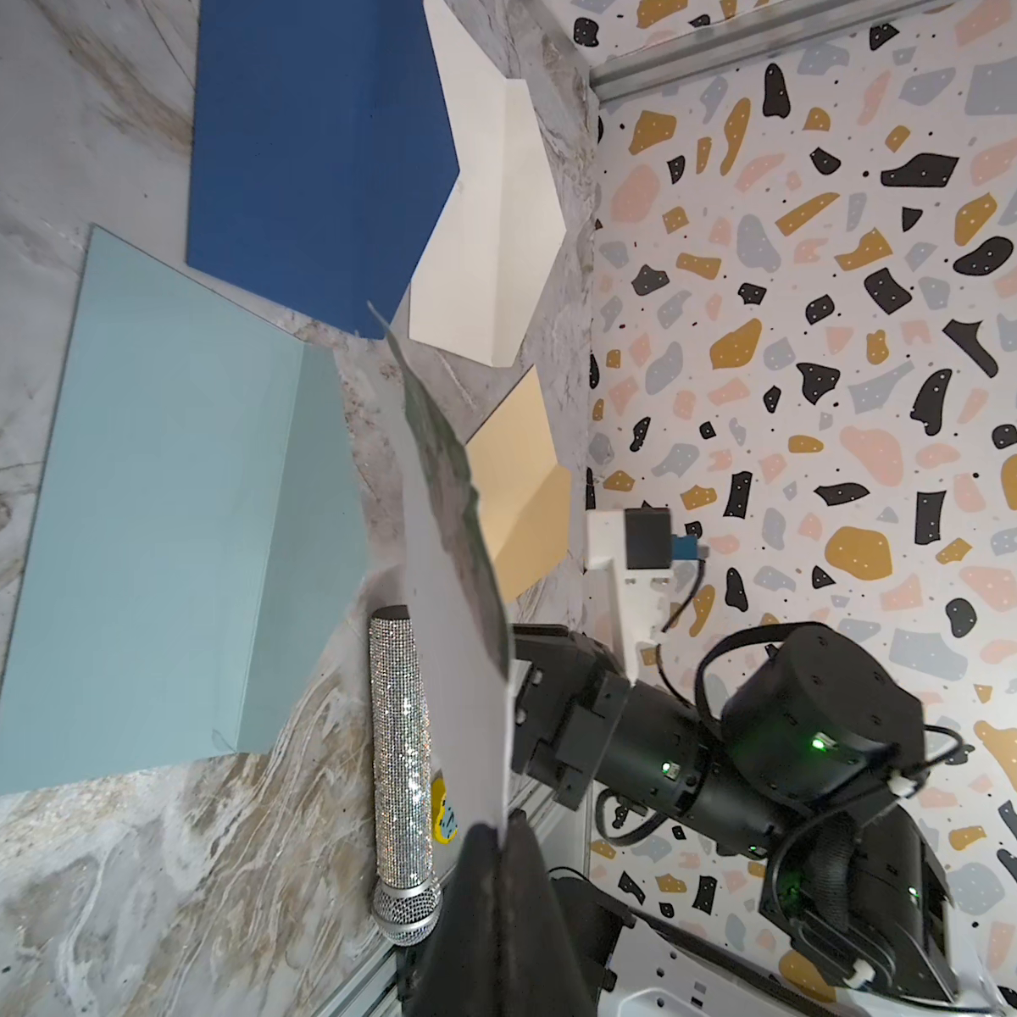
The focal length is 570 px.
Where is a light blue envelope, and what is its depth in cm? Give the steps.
Pixel: (195, 569)
Endpoints: (37, 511), (363, 575)
Apparent size = √((363 − 37)² + (575 − 511)²) = 332 px
True size ≈ 17.9 cm
Depth = focal length × true size ÷ apparent size = 570 × 17.9 ÷ 332 = 30.7 cm
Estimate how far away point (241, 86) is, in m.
0.279
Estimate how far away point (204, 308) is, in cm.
27.6
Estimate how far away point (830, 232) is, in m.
0.586
